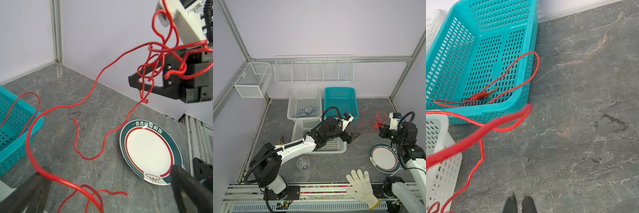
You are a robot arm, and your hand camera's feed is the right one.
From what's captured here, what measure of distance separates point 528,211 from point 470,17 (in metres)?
0.571

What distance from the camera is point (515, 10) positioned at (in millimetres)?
518

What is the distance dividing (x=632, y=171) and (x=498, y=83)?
1.011 feet

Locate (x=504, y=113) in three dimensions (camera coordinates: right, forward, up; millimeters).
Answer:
(-49, 345, -11)

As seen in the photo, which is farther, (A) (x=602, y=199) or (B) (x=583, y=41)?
(B) (x=583, y=41)

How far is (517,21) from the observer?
1.764 feet

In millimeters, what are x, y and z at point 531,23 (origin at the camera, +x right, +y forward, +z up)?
(-3, 364, 145)

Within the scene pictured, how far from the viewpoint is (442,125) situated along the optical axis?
308mm

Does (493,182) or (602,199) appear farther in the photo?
(493,182)

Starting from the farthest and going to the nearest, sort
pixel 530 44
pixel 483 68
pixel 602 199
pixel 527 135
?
pixel 483 68, pixel 527 135, pixel 530 44, pixel 602 199

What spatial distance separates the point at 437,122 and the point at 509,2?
34.6 centimetres

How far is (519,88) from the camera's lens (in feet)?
0.968

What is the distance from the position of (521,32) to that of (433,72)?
245mm

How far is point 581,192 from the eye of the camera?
0.301 metres

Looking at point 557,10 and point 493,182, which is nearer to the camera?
point 493,182

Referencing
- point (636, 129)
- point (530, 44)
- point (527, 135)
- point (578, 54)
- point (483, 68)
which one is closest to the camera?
point (636, 129)

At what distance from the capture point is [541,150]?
35.2 centimetres

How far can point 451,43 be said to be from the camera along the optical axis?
0.499 metres

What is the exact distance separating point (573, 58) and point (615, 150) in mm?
199

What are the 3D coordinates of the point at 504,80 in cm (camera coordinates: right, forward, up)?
(-6.8, 46.2, 5.9)

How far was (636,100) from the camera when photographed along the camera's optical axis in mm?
342

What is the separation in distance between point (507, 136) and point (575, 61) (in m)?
0.202

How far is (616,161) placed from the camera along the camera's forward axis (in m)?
0.308
